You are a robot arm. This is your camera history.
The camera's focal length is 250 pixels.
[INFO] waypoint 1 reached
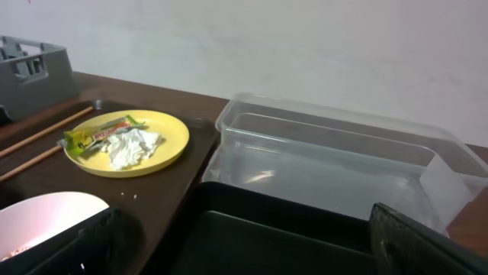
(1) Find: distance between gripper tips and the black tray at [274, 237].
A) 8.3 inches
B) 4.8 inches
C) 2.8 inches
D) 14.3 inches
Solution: A)
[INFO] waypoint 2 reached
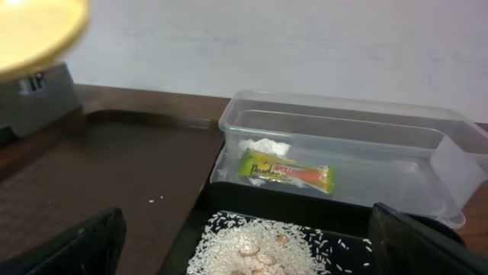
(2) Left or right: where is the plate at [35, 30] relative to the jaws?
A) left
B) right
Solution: A)
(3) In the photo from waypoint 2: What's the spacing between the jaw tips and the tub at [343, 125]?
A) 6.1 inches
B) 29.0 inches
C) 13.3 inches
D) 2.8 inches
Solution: C)
